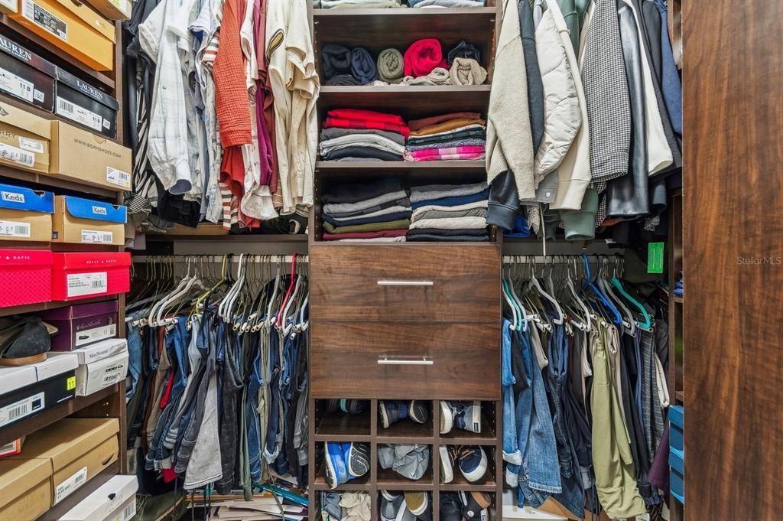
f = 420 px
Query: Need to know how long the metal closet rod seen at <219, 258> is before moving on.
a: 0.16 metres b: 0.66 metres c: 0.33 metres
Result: b
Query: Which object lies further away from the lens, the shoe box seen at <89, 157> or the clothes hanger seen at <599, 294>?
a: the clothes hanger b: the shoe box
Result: a
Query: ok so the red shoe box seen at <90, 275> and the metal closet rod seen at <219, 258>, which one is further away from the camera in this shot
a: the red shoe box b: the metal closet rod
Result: b
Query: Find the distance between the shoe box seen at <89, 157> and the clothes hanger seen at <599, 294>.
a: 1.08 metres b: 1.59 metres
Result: b
